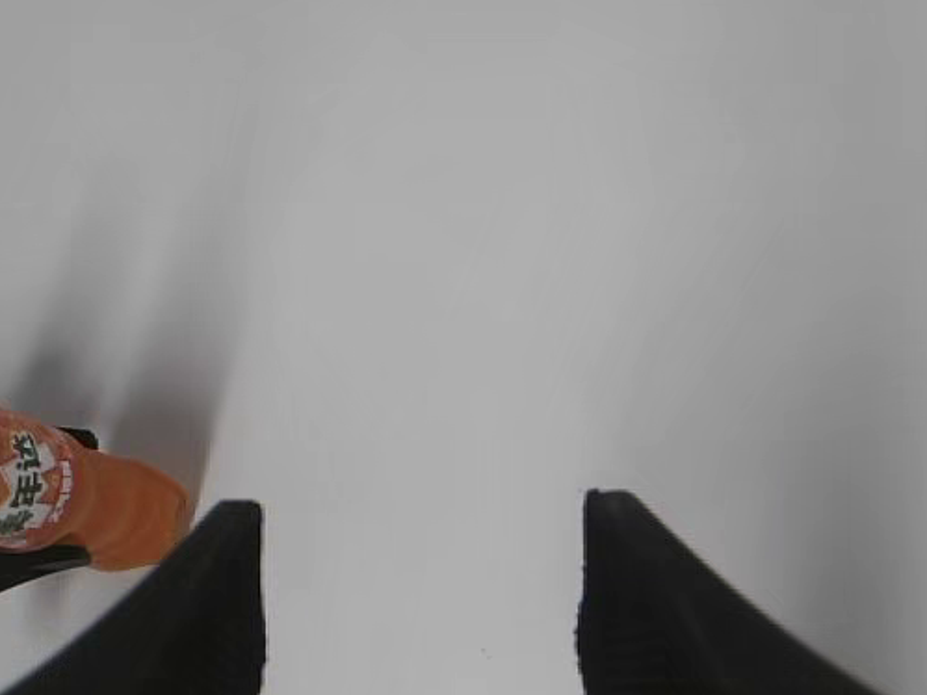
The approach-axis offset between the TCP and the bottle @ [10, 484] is 23.0 centimetres.
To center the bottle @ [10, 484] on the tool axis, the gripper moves 16.6 centimetres to the left and 12.3 centimetres down.
